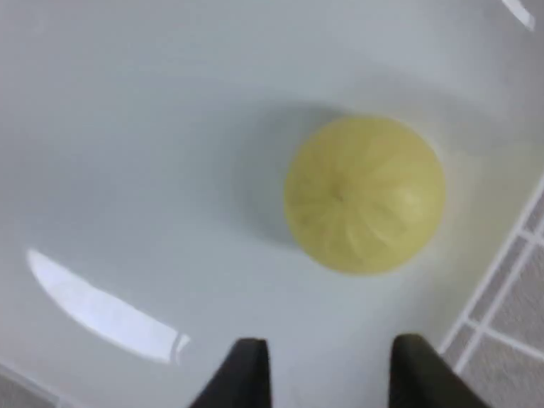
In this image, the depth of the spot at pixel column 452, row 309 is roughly 223 millimeters.
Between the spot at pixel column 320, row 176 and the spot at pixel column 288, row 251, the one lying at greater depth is the spot at pixel column 288, row 251.
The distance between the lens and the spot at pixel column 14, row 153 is 284 millimeters.
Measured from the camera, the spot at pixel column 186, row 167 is 262 millimeters away.
